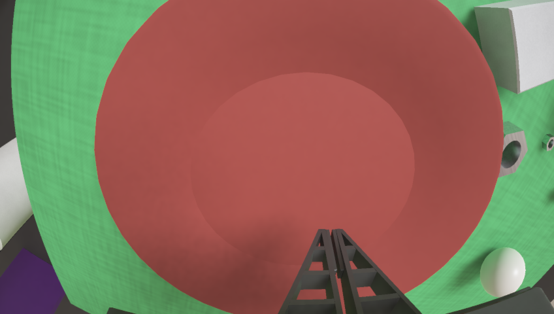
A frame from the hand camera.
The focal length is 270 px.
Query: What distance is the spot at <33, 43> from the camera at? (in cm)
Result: 9.3 cm
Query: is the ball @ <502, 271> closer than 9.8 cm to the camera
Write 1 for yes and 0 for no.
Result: 0
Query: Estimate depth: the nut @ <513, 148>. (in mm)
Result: 107 mm
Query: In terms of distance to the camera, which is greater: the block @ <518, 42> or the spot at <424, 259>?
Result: the spot at <424, 259>
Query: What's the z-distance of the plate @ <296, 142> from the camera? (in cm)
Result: 11.3 cm
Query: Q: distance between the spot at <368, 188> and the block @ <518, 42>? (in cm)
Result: 9.6 cm
